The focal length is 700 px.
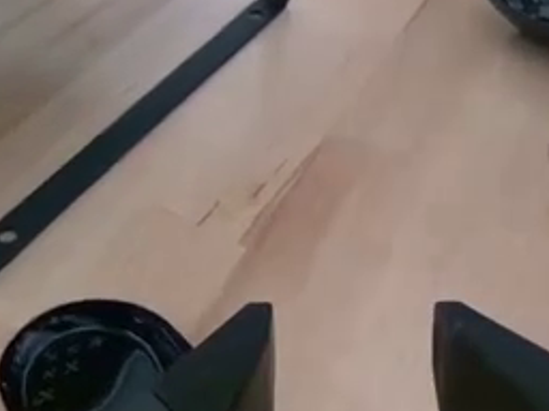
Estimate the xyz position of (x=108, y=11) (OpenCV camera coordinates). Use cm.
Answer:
(-8.3, -9.7, 35.0)

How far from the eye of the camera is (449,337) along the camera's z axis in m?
0.09

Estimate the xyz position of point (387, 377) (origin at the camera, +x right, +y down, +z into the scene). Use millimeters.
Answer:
(36, 55, 219)

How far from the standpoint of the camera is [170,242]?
25.2 cm

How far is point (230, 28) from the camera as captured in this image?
345 mm

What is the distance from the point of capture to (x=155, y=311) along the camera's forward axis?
23.2cm

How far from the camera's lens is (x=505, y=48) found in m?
0.35

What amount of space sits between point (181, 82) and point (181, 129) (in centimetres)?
3.1

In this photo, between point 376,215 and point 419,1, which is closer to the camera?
point 376,215

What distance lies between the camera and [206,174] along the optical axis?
27.7 centimetres

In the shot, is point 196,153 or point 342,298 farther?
point 196,153

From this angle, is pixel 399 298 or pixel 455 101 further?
pixel 455 101

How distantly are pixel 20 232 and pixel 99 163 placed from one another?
0.04 metres

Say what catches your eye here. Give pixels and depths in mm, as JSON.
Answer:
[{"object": "teardrop plate", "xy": [86, 369], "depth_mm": 204}]

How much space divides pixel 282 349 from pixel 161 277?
50mm

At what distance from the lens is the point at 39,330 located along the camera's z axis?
213 millimetres

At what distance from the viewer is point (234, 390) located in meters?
0.07

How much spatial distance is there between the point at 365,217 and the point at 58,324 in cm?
11.8
